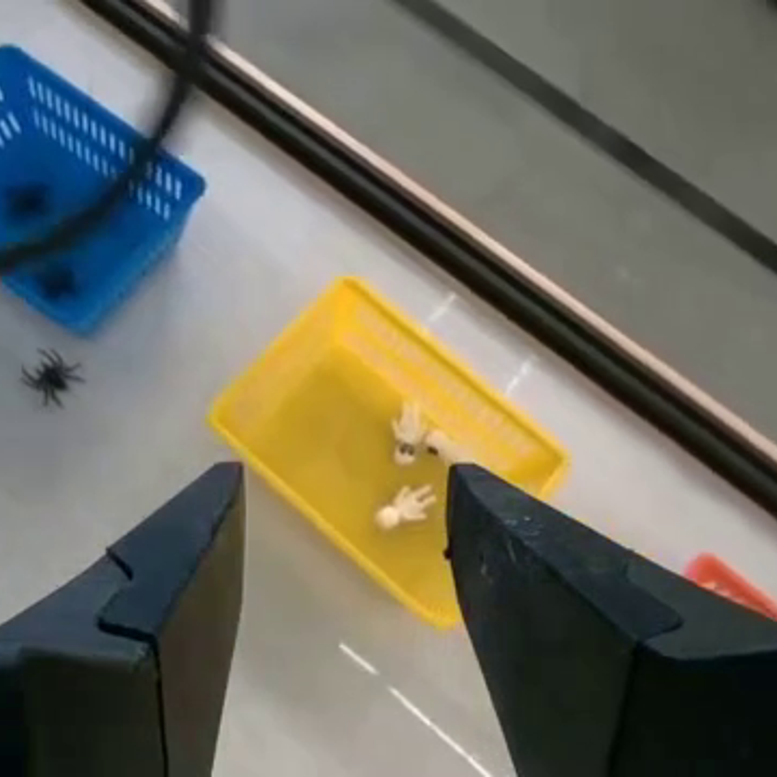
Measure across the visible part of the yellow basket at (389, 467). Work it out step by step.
Physical size: about 11.6 cm
Edges: (321, 529), (463, 364)
Size in pixels = sqrt((463 - 321)^2 + (529 - 364)^2) = 218 px
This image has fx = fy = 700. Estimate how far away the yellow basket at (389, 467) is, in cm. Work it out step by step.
Distance from the camera = focal length * physical size / size in pixels = 700 * 11.6 / 218 = 37.2 cm
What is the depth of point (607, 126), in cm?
164.9
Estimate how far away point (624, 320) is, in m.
1.462
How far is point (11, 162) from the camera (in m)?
0.435
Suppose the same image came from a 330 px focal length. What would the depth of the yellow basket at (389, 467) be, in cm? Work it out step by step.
Distance from the camera = focal length * physical size / size in pixels = 330 * 11.6 / 218 = 17.6 cm
